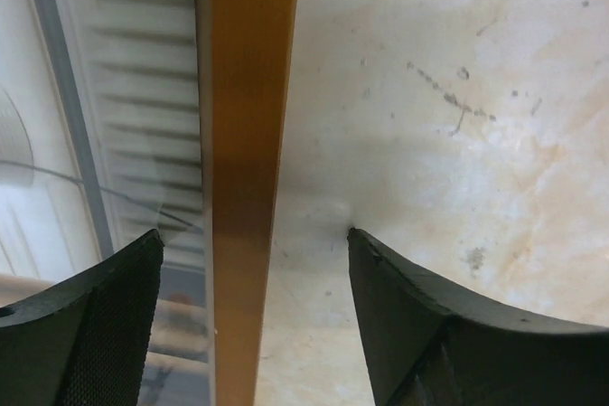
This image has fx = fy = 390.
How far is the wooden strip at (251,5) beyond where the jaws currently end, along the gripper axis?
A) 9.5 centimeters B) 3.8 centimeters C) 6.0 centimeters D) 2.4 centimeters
D
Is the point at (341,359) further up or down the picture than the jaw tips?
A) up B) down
B
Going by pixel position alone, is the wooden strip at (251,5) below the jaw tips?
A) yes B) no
B
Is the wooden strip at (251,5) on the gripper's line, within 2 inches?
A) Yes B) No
B
